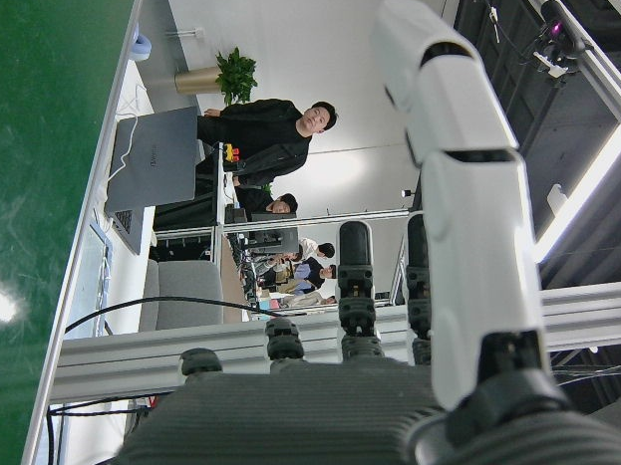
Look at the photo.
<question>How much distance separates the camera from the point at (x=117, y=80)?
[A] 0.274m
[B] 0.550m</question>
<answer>[B] 0.550m</answer>
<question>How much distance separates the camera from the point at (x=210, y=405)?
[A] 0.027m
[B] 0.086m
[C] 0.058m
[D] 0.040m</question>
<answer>[B] 0.086m</answer>
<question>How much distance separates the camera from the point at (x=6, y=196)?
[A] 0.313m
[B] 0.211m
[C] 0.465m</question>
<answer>[A] 0.313m</answer>
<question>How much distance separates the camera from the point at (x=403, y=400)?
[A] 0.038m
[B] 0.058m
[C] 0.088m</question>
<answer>[C] 0.088m</answer>
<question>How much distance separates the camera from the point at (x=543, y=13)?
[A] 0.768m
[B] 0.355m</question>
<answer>[A] 0.768m</answer>
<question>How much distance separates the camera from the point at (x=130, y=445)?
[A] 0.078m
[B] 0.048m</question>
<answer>[A] 0.078m</answer>
